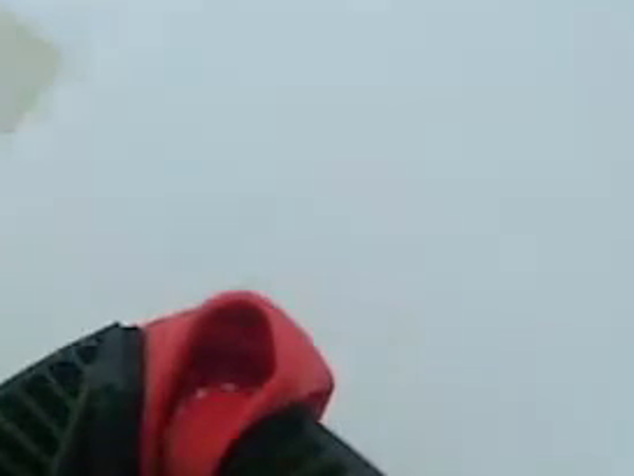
- distance from camera to the surface at (342, 3): 59.5 cm
- line length the surface at (317, 207) to the surface at (479, 177): 10.0 cm
- sensor-to-surface at (270, 226) distance: 61.2 cm
